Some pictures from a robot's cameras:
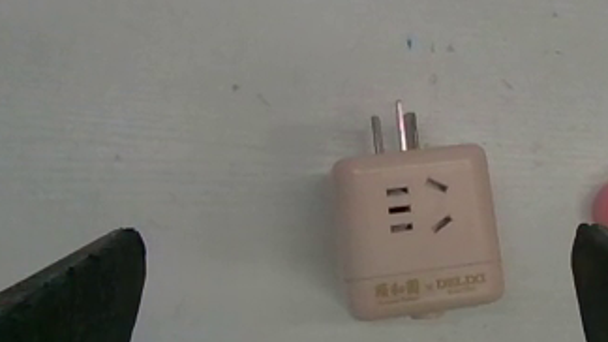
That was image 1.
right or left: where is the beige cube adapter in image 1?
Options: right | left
right
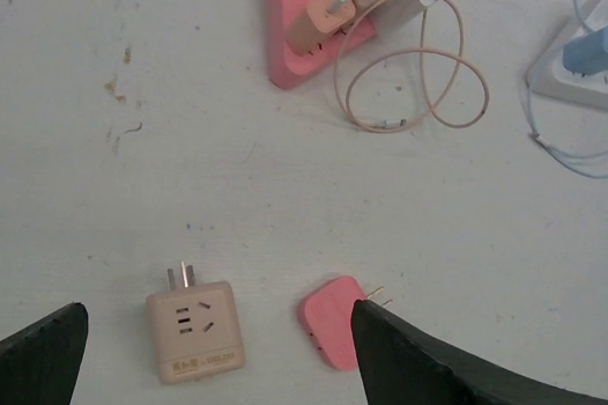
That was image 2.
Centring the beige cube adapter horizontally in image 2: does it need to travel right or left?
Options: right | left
right
